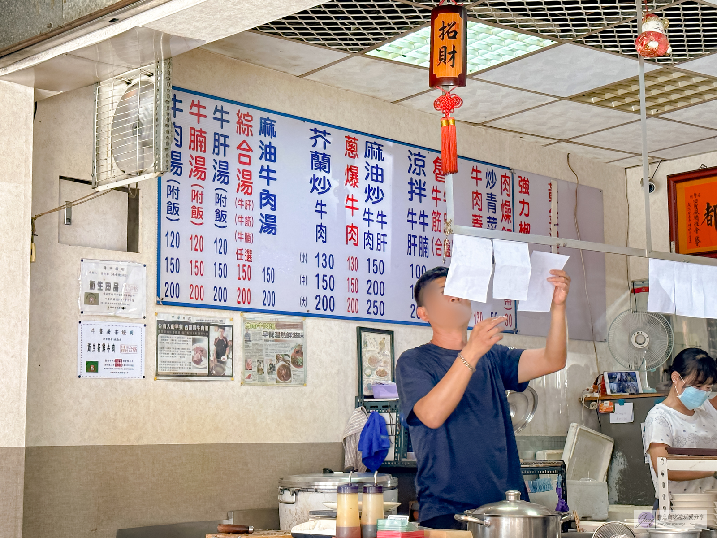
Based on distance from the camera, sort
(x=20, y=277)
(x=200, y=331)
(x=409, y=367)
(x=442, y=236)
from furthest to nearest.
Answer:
(x=442, y=236) → (x=200, y=331) → (x=20, y=277) → (x=409, y=367)

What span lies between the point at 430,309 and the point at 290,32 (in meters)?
2.10

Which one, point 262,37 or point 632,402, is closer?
point 262,37

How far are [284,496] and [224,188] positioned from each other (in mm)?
1783

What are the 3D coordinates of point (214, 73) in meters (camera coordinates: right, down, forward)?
(-0.85, -1.15, 4.79)

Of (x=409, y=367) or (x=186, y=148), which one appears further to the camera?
(x=186, y=148)

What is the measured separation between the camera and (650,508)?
5586mm

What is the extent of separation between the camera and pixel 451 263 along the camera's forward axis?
3.18 m

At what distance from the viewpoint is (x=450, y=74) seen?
3.50m

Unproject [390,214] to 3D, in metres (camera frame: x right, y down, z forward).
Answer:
(0.22, -0.37, 5.59)

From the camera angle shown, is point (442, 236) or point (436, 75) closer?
point (436, 75)

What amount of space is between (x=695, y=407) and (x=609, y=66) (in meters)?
2.21

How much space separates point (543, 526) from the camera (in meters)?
2.53

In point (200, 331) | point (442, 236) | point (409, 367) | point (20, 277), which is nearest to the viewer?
point (409, 367)

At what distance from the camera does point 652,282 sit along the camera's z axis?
3.84 meters

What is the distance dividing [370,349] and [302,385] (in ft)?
1.91

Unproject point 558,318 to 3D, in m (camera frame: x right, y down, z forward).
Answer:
(0.78, 0.19, 3.18)

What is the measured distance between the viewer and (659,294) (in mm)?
3855

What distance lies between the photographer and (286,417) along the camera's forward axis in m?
4.88

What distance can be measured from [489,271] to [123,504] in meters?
2.29

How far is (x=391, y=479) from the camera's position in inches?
177

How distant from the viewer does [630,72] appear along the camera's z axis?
527 cm

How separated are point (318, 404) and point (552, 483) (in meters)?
1.51
